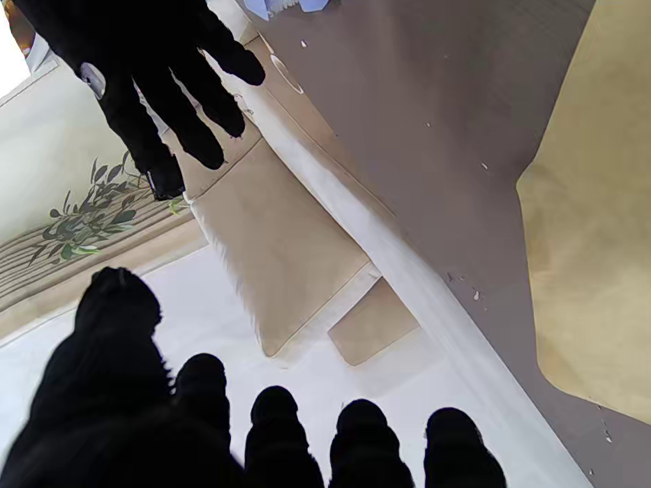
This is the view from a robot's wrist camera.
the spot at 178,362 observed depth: 57.1 centimeters.
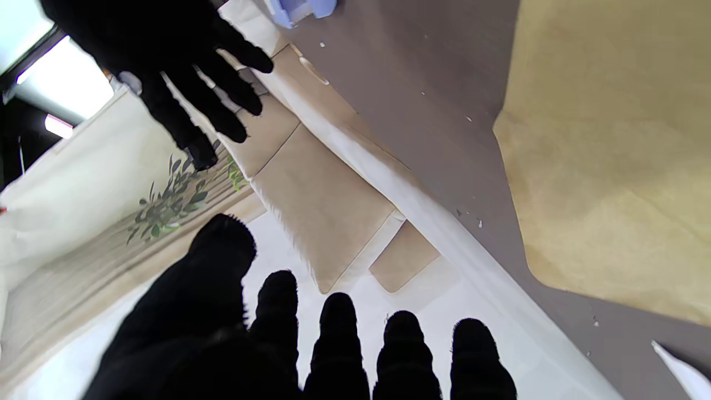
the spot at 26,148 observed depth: 273.3 centimeters.
